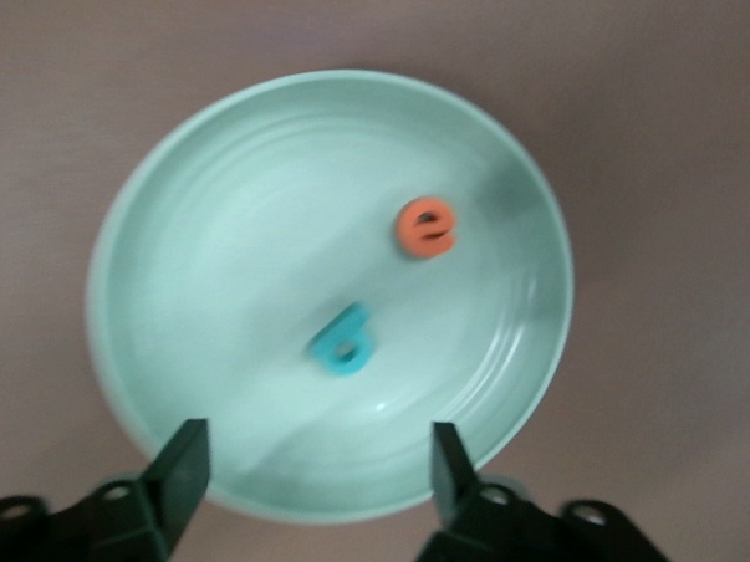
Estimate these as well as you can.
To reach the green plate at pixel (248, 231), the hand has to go left.
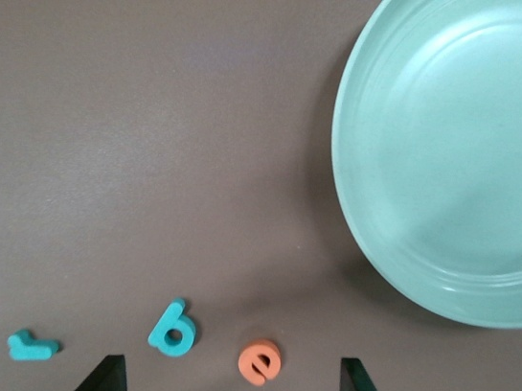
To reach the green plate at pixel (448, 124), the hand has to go right.
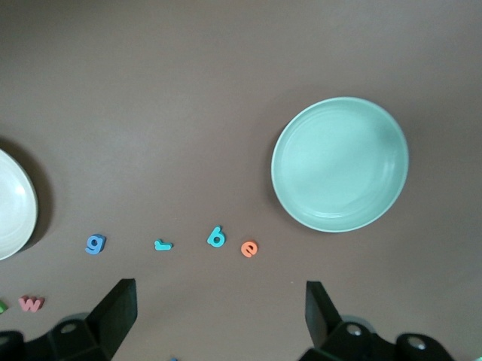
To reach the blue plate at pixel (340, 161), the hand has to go right.
